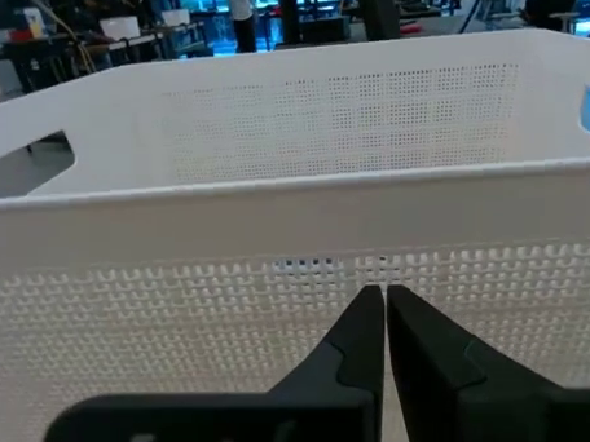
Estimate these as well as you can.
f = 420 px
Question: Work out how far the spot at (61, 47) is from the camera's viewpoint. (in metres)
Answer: 3.35 m

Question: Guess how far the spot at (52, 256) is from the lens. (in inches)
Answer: 5 in

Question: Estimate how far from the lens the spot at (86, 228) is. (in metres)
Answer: 0.13 m

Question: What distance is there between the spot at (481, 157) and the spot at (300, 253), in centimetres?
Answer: 31 cm

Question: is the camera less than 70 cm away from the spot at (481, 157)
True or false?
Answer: true

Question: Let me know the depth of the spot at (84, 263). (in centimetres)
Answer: 13 cm

